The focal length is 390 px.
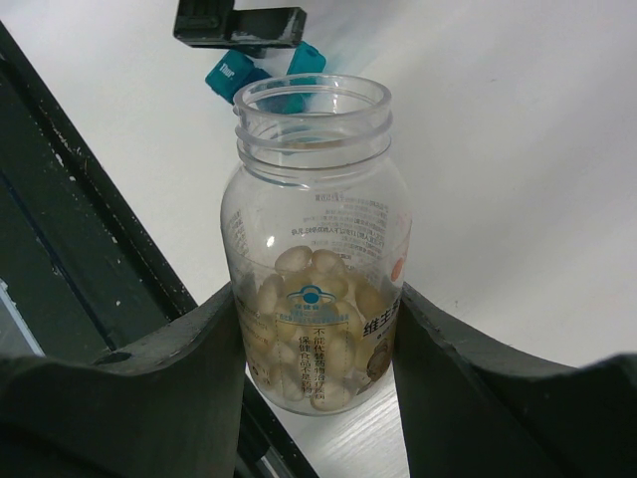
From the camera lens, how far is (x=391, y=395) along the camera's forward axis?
31.3 cm

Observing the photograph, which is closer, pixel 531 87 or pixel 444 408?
pixel 444 408

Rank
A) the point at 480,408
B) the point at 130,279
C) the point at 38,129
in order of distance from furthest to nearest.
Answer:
the point at 38,129 > the point at 130,279 > the point at 480,408

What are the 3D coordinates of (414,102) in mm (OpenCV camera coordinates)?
(77, -117, 327)

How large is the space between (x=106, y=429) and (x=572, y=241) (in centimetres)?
33.2

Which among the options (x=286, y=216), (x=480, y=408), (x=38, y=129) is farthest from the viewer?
(x=38, y=129)

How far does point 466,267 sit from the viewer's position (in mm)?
310

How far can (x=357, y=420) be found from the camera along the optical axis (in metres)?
0.32

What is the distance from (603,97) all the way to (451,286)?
0.19 meters

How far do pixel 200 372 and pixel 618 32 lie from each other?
1.282ft

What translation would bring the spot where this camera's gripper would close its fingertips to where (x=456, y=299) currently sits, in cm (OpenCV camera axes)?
(10.7, 2.9, 16.0)

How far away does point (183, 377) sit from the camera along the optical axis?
0.245 ft

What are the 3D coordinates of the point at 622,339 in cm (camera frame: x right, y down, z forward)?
(22.4, 7.3, 28.8)

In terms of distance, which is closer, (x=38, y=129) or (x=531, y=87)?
(x=531, y=87)

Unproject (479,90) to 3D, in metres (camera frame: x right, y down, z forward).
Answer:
(0.129, -0.125, 0.319)

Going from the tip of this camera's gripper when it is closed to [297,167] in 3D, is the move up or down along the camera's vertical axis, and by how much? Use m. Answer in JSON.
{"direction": "up", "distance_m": 0.032}

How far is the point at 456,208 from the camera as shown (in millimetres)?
315

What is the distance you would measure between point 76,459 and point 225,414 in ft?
0.19

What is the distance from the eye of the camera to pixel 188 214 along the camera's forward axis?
1.162ft

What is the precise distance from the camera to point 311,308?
0.313ft

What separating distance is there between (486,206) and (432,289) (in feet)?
0.26

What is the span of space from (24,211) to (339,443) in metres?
0.37

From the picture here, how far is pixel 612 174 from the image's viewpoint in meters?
0.30

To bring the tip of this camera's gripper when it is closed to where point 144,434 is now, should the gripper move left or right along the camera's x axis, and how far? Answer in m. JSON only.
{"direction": "left", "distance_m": 0.028}

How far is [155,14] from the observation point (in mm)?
374

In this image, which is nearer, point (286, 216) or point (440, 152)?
point (286, 216)

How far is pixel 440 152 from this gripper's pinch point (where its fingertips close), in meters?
0.22
